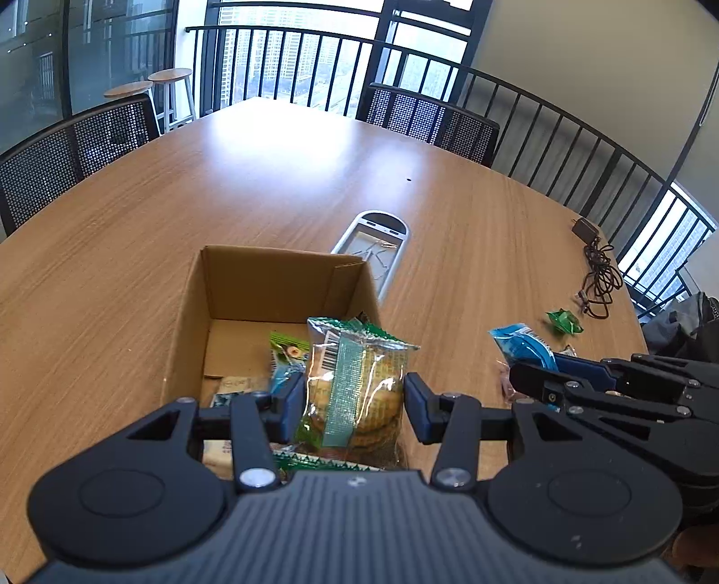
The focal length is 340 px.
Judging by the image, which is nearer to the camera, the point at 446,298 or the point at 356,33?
the point at 446,298

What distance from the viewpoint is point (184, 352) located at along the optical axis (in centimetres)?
23.0

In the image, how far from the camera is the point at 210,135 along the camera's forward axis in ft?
2.181

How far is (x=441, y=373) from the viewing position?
14.24 inches

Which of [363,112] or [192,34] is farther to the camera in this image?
[192,34]

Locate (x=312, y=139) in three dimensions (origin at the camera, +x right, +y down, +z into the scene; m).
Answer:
(-0.104, -0.381, 0.725)

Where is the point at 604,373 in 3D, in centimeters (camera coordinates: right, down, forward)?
(14.3, 4.2, 15.1)

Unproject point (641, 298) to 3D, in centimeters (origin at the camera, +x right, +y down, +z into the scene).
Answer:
(188.1, -1.2, 161.5)

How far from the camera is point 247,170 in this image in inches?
22.60

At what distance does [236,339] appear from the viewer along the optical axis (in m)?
0.325

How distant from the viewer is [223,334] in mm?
325

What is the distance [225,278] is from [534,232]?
63.9cm

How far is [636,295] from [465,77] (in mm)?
1705

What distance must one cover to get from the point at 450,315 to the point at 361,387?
30.5 centimetres

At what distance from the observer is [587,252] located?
2.155 ft

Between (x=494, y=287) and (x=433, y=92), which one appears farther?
(x=433, y=92)

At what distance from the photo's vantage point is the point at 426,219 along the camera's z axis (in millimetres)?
576

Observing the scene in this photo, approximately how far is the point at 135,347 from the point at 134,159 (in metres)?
0.490

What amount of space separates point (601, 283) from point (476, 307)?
39.0cm

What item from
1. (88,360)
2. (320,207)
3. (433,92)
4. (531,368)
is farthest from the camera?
(433,92)

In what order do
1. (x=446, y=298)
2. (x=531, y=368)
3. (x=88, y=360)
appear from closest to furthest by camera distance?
(x=531, y=368) < (x=88, y=360) < (x=446, y=298)

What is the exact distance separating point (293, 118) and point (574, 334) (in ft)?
2.748

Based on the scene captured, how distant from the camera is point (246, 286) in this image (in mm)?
310
